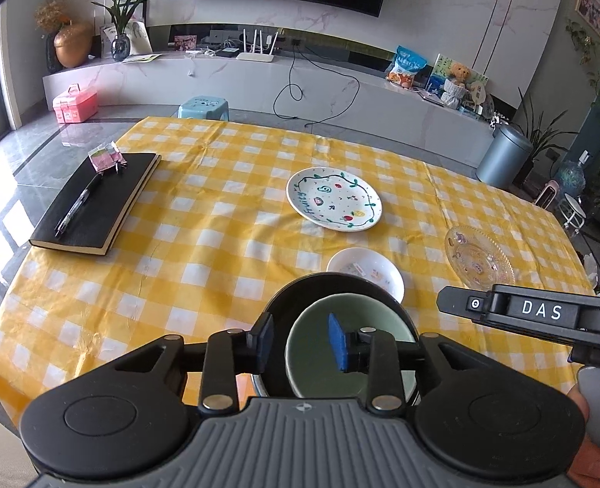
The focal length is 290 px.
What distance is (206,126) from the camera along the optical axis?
0.53 metres

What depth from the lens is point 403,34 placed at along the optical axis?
1.25 meters

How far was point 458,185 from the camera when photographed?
556 mm

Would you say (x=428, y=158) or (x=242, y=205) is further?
(x=428, y=158)

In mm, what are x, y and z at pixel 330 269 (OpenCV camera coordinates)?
(35, 29, 326)

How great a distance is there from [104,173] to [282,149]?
1.026 feet

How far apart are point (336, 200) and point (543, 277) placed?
0.45 m

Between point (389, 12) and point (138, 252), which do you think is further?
point (389, 12)

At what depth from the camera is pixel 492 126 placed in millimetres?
1396

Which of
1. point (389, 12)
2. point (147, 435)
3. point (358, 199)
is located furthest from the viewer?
point (389, 12)

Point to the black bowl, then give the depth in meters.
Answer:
[290,297], 0.193 meters

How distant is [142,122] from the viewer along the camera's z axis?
520mm

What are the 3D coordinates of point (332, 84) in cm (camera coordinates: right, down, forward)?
(16.7, -83.6, 133.8)

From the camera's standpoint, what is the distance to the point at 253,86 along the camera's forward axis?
53.69 inches

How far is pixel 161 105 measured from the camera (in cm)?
142.3

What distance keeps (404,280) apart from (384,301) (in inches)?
6.66

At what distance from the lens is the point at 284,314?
7.41 inches

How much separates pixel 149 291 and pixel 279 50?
1602 mm
